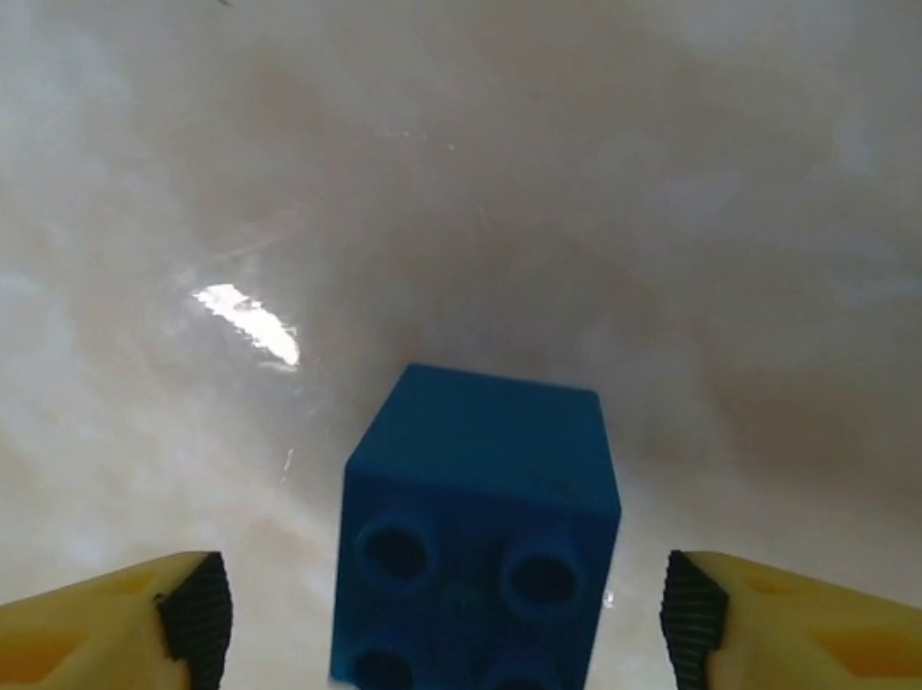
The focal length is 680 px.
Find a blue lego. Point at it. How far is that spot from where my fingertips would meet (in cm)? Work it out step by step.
Where the fingertips would meet: at (448, 585), depth ~ 9.3 cm
Blue lego: at (480, 545), depth ~ 7.5 cm
Ahead = object depth - fingertip depth = 7.5 - 9.3 = -1.8 cm
Right of the fingertips ~ 0.3 cm
Down from the fingertips ~ -1.1 cm
Straight-line distance = sqrt(ahead**2 + right**2 + down**2) = sqrt((-1.8)**2 + 0.3**2 + (-1.1)**2) = 2.1 cm
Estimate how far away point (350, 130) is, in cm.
10.4
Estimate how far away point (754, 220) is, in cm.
9.9
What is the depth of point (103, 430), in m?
0.125
